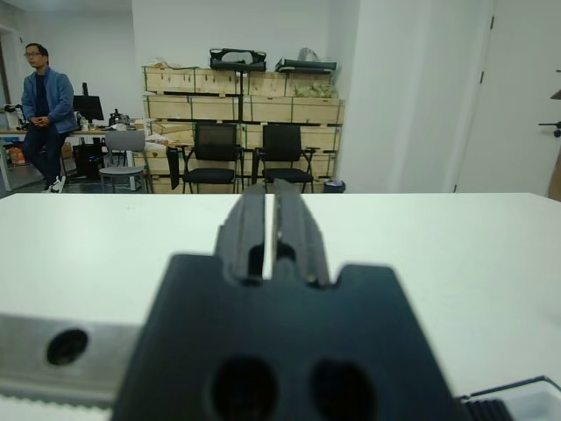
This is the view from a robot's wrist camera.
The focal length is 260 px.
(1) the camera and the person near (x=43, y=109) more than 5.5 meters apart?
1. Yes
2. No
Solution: 2.
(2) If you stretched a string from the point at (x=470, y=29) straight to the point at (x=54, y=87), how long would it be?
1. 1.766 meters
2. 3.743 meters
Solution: 2.
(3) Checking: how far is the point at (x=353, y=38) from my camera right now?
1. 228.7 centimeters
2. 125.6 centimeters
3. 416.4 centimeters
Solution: 1.
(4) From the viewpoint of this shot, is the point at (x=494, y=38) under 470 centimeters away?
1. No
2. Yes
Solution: 2.
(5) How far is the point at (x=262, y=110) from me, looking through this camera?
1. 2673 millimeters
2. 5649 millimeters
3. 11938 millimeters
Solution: 1.
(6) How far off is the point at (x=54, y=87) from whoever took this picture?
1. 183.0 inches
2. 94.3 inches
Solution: 2.
